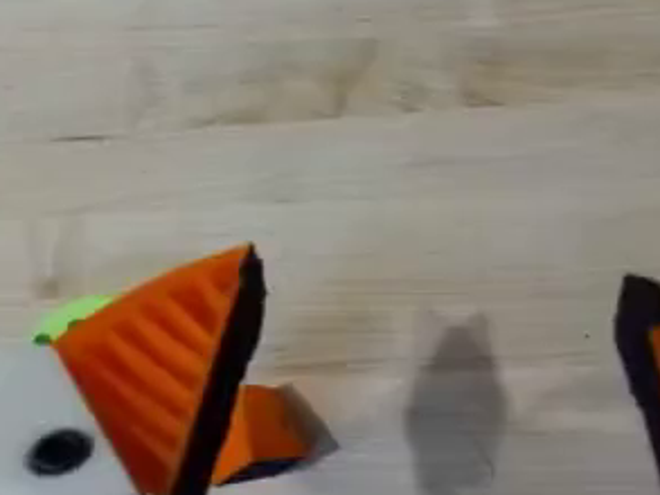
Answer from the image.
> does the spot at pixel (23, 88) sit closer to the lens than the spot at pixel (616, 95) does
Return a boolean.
false
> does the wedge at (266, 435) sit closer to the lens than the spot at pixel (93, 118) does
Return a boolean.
true
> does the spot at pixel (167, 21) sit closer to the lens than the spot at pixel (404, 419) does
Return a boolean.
false
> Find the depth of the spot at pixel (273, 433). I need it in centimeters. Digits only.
37.4
